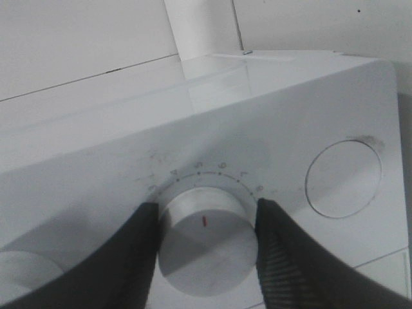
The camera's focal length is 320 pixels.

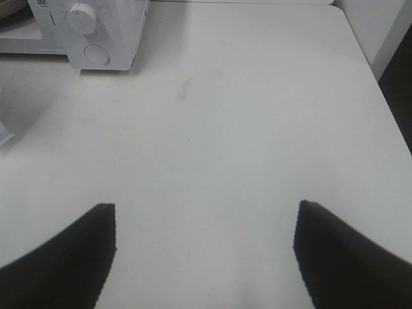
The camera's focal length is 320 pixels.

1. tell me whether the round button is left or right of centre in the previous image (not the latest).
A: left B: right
B
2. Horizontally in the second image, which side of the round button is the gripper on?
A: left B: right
B
